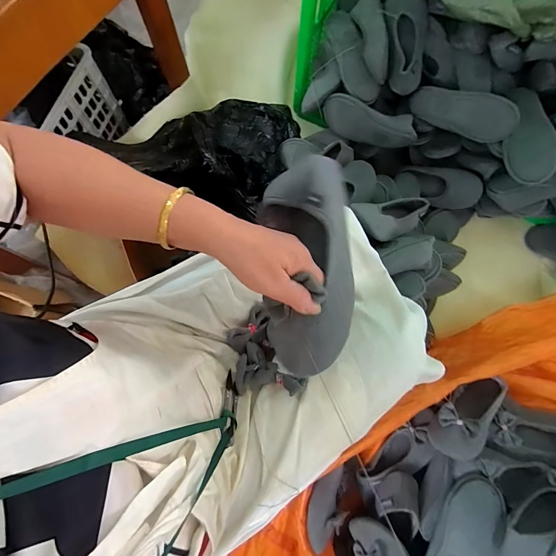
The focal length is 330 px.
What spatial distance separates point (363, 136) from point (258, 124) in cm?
26.6

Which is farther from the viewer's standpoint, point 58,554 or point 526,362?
point 526,362

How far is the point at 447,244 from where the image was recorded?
0.76 meters

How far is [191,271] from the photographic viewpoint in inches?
18.43

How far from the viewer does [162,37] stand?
68.8cm

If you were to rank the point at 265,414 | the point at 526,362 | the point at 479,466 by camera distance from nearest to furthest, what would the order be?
the point at 265,414
the point at 479,466
the point at 526,362

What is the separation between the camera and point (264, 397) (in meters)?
0.44

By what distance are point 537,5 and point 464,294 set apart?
0.69m

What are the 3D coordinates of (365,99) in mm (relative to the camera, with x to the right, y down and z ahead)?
(217, -445, 819)

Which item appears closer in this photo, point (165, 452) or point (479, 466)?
point (165, 452)

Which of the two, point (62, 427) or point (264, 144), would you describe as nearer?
point (62, 427)

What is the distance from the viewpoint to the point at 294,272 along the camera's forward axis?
30.6 cm

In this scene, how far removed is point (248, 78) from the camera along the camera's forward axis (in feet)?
3.53

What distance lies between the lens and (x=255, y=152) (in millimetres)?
773

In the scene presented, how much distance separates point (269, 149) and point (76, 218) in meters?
0.58

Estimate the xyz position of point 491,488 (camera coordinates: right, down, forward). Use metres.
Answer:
(0.413, 0.407, 0.633)

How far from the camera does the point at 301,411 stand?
0.41 meters

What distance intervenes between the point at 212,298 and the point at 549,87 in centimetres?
93.8

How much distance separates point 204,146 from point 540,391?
964 millimetres

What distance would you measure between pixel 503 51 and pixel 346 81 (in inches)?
13.66

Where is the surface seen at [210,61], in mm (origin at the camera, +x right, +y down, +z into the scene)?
(-213, -681, 1029)

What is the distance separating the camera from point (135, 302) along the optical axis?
0.44m

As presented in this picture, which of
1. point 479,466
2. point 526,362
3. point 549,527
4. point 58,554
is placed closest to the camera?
point 58,554
